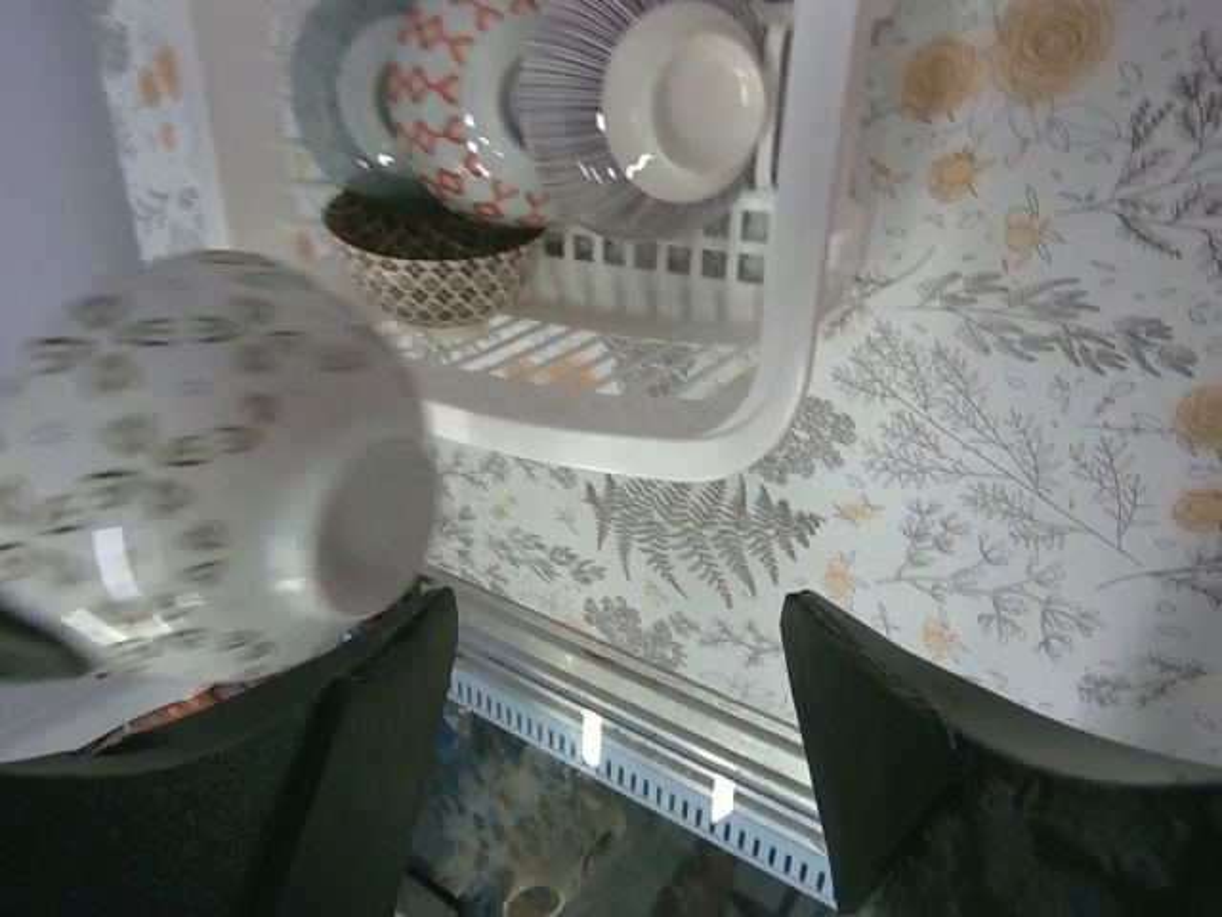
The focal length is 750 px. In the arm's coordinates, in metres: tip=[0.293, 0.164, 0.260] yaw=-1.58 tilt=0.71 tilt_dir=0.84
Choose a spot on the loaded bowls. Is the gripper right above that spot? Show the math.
Loaded bowls: at (650, 86)
Going straight down, the gripper lands at: (805, 404)
Gap right in the picture ~ -0.082 m
Gap up in the picture ~ 0.092 m
Picture right, in the arm's axes = (cos(yaw), sin(yaw)) = (cos(-1.58), sin(-1.58)) = (-0.009, -1.000)
Picture up, in the arm's axes = (-sin(yaw), cos(yaw)) = (1.000, -0.009)
Move = gap right * picture right + gap up * picture up = -0.082 * (-0.009, -1.000) + 0.092 * (1.000, -0.009) = (0.093, 0.081) m
Target = tip + move = (0.293, 0.164) + (0.093, 0.081) = (0.386, 0.245) m
Length of the move = sqrt(0.093**2 + 0.081**2) = 0.123 m
Lined up (within 0.02 m)? 0.123 >= 0.02, so no
